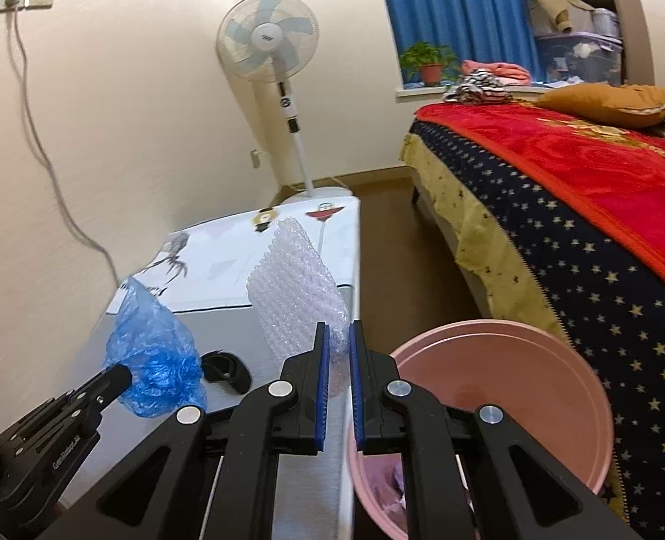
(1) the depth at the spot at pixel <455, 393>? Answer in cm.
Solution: About 32.9 centimetres.
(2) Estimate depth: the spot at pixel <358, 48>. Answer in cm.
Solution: About 122.1 centimetres.
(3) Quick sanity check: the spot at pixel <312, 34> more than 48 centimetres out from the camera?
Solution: Yes.
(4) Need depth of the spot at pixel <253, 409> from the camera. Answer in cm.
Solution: About 7.0 centimetres.
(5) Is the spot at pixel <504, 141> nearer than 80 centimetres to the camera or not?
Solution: Yes.
